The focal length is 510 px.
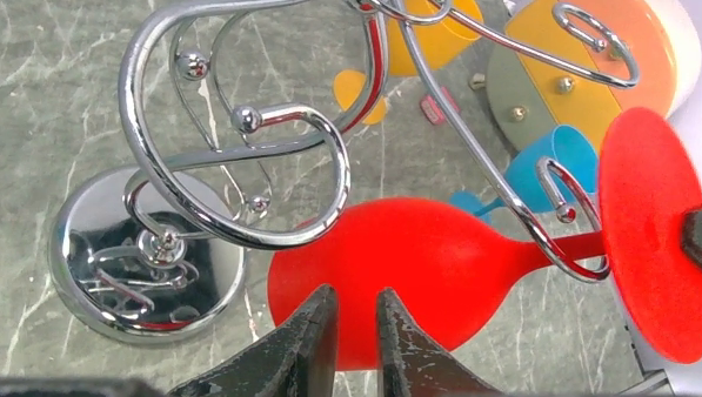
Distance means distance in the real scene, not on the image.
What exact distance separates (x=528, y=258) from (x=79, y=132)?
0.38 meters

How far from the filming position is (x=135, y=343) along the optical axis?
1.243 ft

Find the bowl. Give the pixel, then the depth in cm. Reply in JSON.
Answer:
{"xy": [409, 267], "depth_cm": 19.6}

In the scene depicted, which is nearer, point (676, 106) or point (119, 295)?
point (119, 295)

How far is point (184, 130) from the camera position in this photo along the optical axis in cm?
47.7

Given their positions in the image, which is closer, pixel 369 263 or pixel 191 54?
pixel 369 263

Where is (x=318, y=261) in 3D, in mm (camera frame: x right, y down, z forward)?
(-14, 27, 217)

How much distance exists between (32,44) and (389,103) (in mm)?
376

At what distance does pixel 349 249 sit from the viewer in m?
0.21

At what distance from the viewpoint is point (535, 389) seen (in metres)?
0.59

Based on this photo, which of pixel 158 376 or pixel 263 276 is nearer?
pixel 158 376

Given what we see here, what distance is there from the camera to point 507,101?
71.4cm

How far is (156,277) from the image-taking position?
38.9 cm

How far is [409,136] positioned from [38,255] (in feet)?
1.39

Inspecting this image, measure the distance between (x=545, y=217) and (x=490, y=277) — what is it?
0.60 metres

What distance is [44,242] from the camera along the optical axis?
376mm

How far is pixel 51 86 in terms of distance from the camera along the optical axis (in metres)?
0.43

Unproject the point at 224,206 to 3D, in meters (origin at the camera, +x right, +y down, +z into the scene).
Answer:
(-0.109, 0.007, 0.448)
